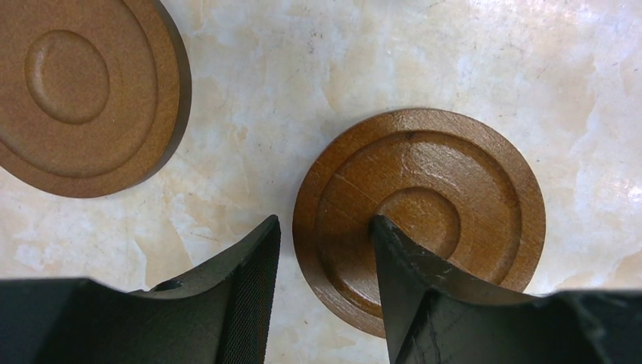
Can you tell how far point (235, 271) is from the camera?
Roughly 8.5 cm
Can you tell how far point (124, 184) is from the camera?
Roughly 15.3 cm
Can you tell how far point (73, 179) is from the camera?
Roughly 15.5 cm
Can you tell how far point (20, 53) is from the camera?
Roughly 14.5 cm
